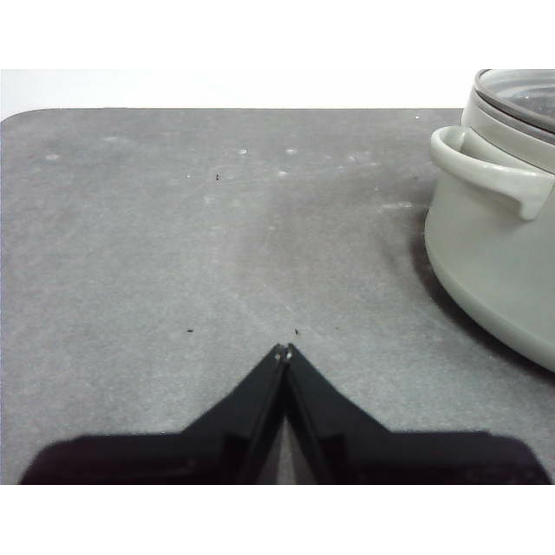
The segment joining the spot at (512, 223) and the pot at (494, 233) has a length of 1.3 cm.
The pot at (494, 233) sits 21.6 cm from the camera.
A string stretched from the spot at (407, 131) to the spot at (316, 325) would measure 43.8 cm.
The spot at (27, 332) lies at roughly 26.0 cm from the camera.
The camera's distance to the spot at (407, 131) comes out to 59.1 cm.
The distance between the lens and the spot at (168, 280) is 30.6 cm.
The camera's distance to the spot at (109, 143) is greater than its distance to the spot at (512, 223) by 33.0 cm.
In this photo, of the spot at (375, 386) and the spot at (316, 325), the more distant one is the spot at (316, 325).
